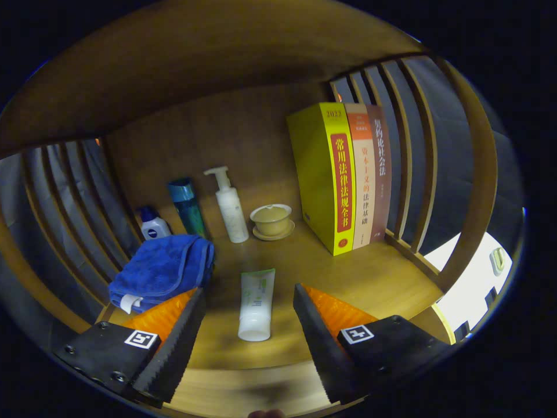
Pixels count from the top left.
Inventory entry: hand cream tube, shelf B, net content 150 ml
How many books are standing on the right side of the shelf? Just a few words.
Three books

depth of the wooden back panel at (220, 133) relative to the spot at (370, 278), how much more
116 millimeters farther.

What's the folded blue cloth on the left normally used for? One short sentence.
It's normally used for drying or wiping things.

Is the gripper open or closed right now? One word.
Open

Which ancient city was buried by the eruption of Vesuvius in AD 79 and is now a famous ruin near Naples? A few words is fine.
Pompeii

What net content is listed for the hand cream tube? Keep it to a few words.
150 ml

